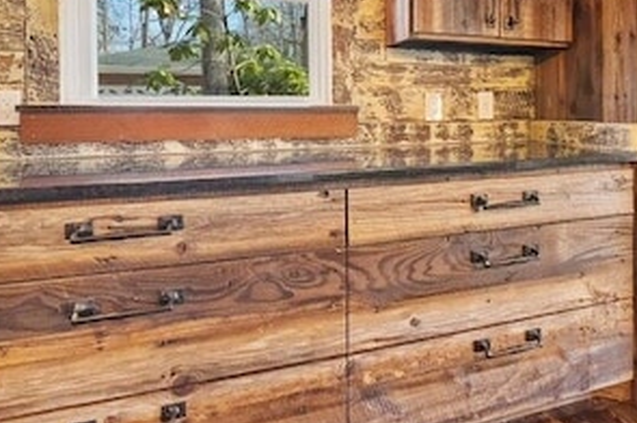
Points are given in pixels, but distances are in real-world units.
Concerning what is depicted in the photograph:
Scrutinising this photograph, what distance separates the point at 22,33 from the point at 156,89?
45 cm

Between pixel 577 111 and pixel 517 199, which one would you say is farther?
pixel 577 111

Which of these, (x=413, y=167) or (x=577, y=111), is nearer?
(x=413, y=167)

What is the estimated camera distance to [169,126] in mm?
2106

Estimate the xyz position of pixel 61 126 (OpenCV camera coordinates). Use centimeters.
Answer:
(-85, -31, 203)

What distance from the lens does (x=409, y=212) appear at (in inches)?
64.6

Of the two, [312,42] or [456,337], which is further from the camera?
[312,42]

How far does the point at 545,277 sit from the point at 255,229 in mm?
975

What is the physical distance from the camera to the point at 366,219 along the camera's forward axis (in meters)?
1.61

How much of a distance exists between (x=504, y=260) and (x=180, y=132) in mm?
1252

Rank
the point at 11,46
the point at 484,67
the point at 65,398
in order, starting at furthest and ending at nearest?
the point at 484,67, the point at 11,46, the point at 65,398

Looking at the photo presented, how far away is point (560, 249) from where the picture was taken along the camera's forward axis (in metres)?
1.79

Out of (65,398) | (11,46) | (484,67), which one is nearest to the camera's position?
(65,398)

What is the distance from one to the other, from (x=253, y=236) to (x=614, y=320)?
1.33 m

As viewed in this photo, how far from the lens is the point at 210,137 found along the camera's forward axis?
214 cm

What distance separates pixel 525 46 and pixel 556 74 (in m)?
0.21

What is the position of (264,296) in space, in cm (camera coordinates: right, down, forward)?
(-13, 22, 159)

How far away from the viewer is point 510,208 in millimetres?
1718

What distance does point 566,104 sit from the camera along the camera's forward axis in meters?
2.15

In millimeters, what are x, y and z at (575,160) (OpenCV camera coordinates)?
(875, -169, 1720)

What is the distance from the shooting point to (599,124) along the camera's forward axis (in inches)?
77.2

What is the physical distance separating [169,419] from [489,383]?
946mm

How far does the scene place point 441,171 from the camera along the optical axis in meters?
1.62
